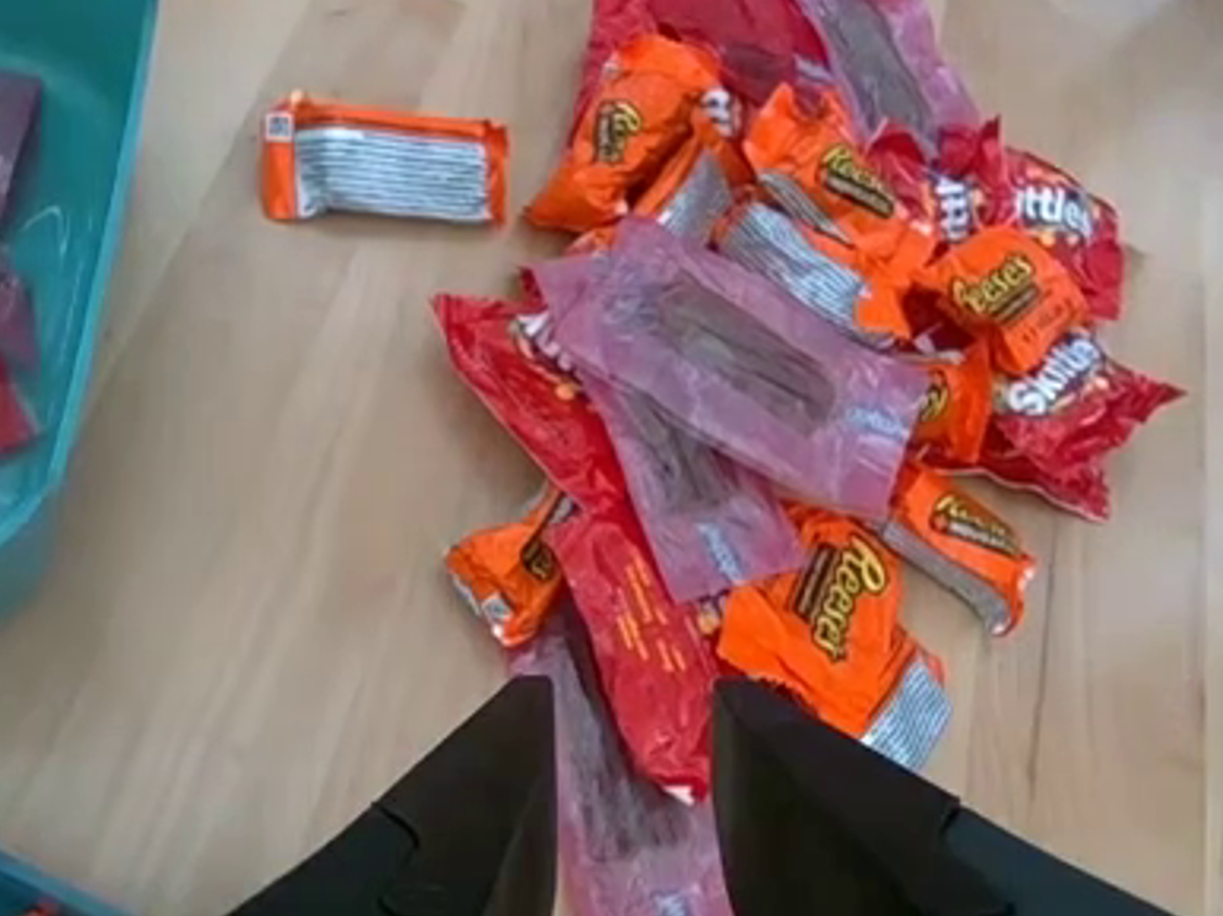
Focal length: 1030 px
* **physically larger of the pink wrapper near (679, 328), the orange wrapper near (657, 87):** pink wrapper
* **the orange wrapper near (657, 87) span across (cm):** 3.2
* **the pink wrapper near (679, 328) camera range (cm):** 31.3
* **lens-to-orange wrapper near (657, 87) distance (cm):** 33.6
